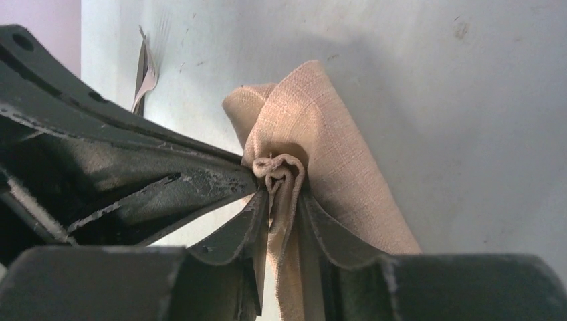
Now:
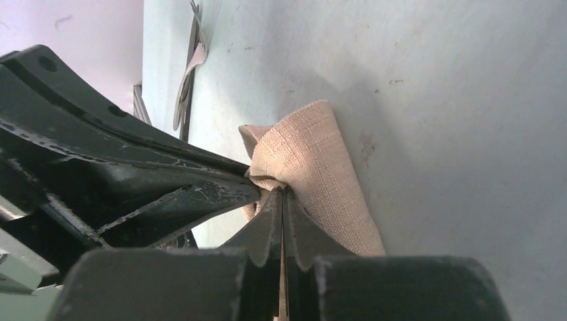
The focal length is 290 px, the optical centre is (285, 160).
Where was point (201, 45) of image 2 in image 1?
[151, 71]
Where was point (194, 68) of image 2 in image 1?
[143, 96]
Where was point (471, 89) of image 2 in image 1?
[389, 45]
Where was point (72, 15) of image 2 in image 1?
out of view
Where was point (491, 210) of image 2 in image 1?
[422, 131]
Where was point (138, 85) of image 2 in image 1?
hidden
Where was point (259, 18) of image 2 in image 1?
[209, 34]
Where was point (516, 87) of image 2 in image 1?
[418, 35]
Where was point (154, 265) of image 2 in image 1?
on the gripper
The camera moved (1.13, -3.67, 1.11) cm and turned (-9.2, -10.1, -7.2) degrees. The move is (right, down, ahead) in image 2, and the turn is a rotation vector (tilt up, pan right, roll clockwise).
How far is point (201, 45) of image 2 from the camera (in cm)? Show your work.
In image 1: (151, 71)
Lens distortion: small
Corrected for the turn = (151, 71) rotated by (9.2, 10.1, 7.2) degrees = (217, 11)
Parallax in y = 11 - 45 = -34 px
Pixels from centre = 11 - 160 = -149 px
Depth = (focal length × move down - pixels from centre × move ahead) / parallax = (290 × (-3.67) - (-149) × 1.11) / (-34) = (-1064.3 - (-165.39)) / (-34) = -898.91 / (-34) = 26.4 cm
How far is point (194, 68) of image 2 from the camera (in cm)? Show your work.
In image 1: (143, 96)
Lens distortion: small
Corrected for the turn = (143, 96) rotated by (9.2, 10.1, 7.2) degrees = (208, 37)
Parallax in y = 37 - 68 = -31 px
Pixels from centre = 37 - 160 = -123 px
Depth = (focal length × move down - pixels from centre × move ahead) / parallax = (290 × (-3.67) - (-123) × 1.11) / (-31) = (-1064.3 - (-136.53)) / (-31) = -927.77 / (-31) = 29.9 cm
